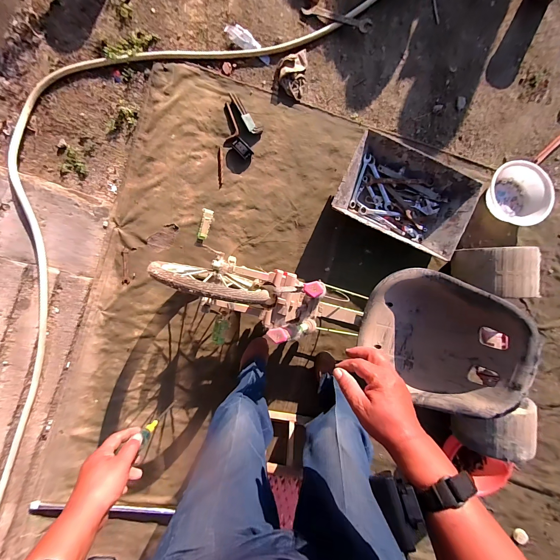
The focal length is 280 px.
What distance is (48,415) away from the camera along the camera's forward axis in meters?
1.055

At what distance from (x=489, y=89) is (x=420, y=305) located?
908 millimetres

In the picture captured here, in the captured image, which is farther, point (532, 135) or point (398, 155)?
point (532, 135)

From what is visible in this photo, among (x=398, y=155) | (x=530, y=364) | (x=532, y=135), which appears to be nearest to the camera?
(x=530, y=364)

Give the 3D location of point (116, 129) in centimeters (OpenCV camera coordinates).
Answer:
(-59.8, -55.1, 101.7)

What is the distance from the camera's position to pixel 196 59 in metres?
1.001

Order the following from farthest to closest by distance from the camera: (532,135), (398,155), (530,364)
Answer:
(532,135), (398,155), (530,364)

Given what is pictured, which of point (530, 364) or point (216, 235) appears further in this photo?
point (216, 235)

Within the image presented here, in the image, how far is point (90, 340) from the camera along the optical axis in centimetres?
105.8

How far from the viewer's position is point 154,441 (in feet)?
3.618

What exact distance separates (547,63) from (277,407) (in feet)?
5.586

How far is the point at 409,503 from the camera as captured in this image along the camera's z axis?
1.022 feet

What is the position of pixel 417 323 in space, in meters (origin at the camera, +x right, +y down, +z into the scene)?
(0.459, 0.144, 0.925)

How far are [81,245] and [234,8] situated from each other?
102.2cm

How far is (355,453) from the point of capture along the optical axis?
567 millimetres

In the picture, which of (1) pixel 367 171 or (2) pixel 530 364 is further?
(1) pixel 367 171

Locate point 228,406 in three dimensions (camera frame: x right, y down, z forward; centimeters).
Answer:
(-12.3, 30.1, 66.1)

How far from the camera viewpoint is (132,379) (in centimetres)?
109.2

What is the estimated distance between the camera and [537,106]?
107.7 centimetres

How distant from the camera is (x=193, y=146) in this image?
102.4cm

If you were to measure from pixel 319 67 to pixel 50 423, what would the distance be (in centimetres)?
169.4

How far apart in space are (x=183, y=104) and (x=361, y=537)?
1.281 meters

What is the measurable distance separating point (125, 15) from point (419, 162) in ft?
3.796
